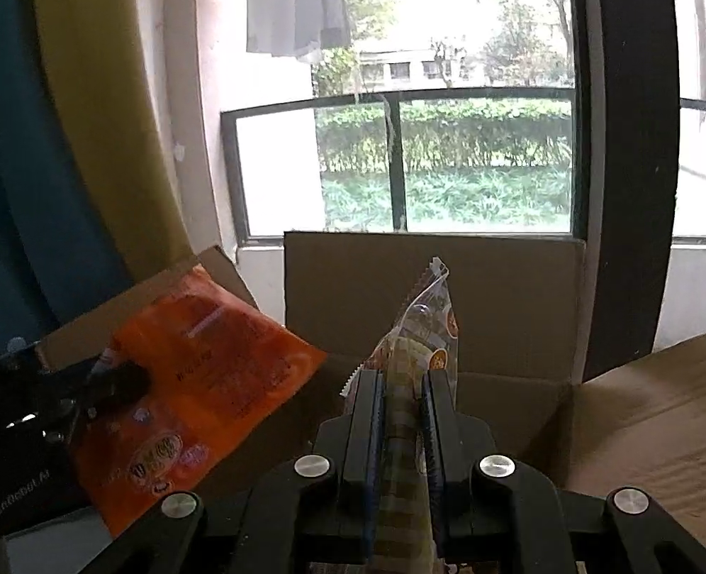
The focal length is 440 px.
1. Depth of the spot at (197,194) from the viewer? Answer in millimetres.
1763 mm
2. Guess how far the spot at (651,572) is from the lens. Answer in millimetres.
42 mm
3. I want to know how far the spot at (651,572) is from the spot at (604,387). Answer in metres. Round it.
0.27 m
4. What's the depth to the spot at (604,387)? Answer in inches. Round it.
11 in
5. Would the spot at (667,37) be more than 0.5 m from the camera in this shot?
nope
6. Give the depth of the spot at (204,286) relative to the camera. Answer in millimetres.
241 mm
